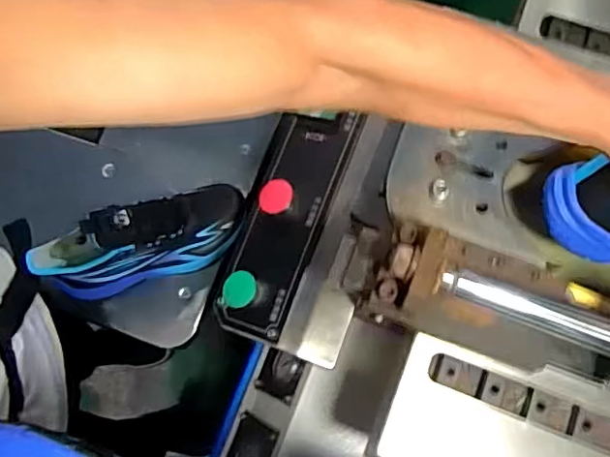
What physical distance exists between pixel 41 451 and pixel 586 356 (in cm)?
40.2

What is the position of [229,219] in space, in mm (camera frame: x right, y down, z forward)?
(-97, -12, 755)

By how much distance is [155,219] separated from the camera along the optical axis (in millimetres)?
728

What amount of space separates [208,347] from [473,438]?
3.181ft

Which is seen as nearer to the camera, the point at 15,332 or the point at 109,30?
the point at 109,30

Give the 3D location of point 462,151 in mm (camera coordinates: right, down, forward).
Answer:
(146, -71, 540)

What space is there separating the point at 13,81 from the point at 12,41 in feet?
0.051

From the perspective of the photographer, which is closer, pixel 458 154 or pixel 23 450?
pixel 23 450

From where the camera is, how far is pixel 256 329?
61.5cm

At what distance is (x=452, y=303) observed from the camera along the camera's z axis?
473mm

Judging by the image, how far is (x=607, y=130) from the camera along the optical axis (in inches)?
14.73

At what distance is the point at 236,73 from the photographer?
0.291m

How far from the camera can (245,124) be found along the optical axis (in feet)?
2.695

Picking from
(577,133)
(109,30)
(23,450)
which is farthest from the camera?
(577,133)

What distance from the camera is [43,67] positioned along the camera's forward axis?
9.15 inches

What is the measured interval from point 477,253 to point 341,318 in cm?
16.8

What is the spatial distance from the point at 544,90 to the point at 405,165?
195mm

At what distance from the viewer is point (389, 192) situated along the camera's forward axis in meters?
0.540

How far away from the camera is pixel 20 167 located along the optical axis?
0.804 meters

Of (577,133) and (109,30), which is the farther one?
(577,133)

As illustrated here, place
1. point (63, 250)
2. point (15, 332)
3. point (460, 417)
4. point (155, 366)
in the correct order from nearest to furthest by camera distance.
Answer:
point (460, 417), point (15, 332), point (63, 250), point (155, 366)

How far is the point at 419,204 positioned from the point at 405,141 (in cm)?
6.3

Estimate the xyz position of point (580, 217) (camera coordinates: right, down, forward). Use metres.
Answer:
(0.237, -0.010, 0.501)
